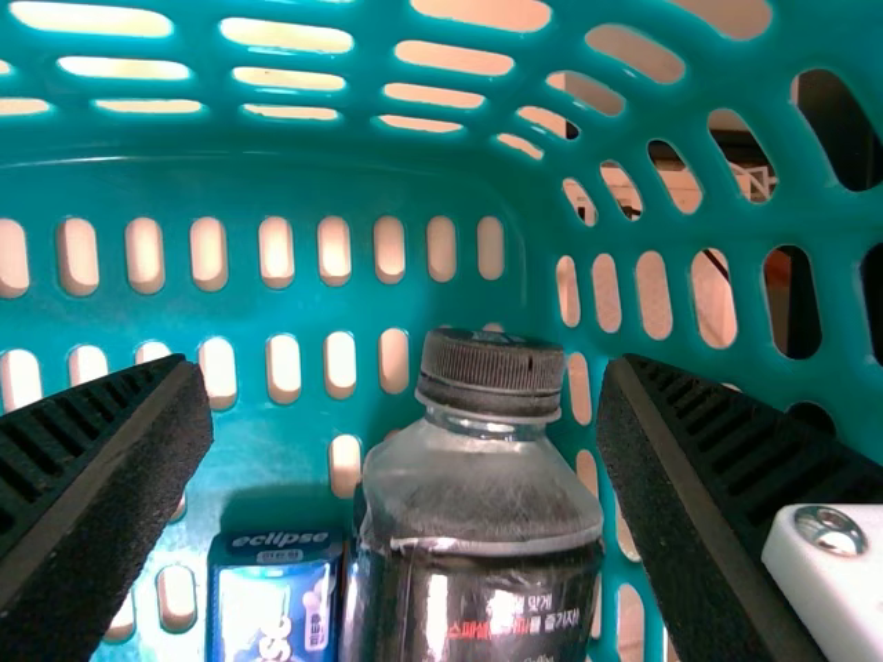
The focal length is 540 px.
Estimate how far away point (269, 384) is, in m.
0.173
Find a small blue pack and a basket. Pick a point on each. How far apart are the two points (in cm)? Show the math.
Small blue pack: pixel (273, 579), depth ≈ 15.5 cm
Basket: pixel (271, 189), depth ≈ 16.8 cm
Offset across the image ≈ 11.6 cm
Depth offset = 16.8 - 15.5 = 1.3 cm
Total distance = √(offset across the image² + depth offset²) = √(11.6² + 1.3²) = 11.7 cm
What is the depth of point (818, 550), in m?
0.059
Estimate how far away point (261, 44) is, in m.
0.109
